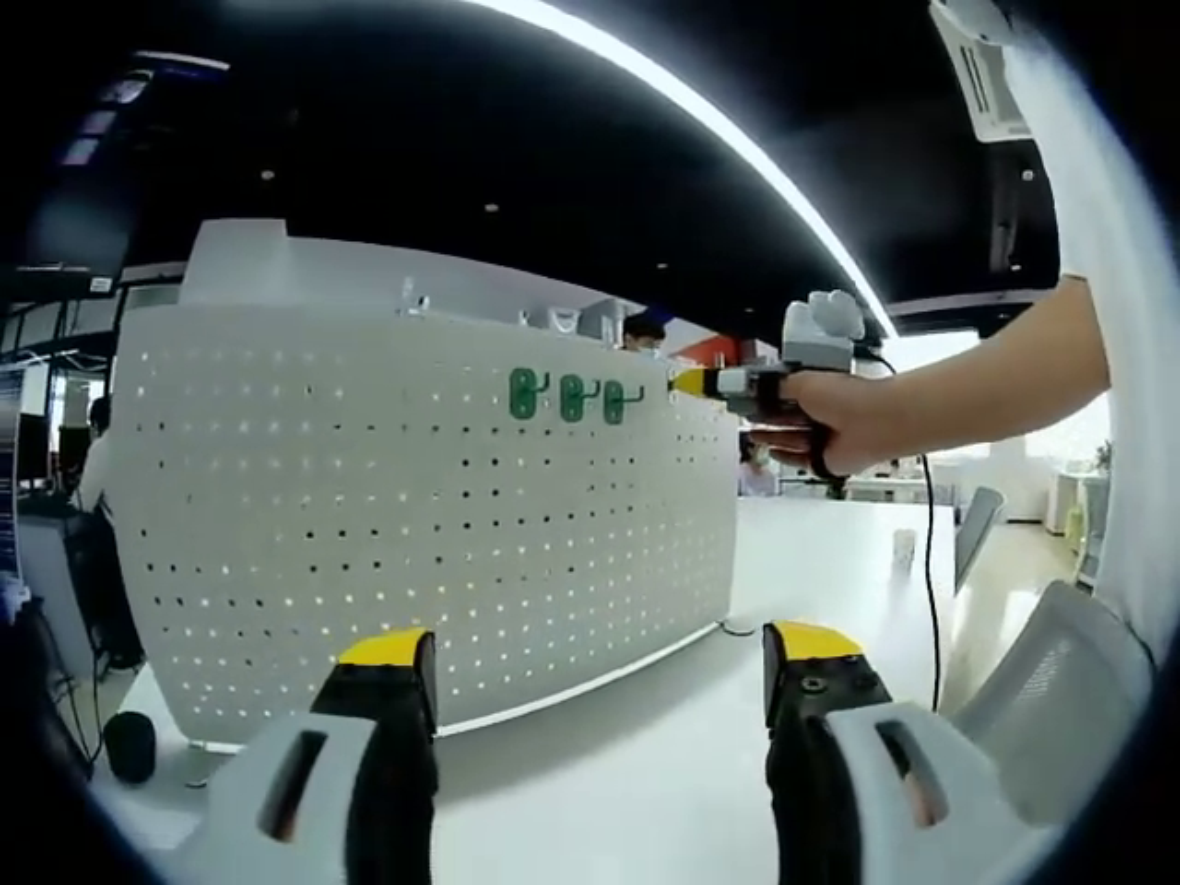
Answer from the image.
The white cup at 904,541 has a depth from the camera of 0.65 m.
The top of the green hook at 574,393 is 0.33 m above the table.
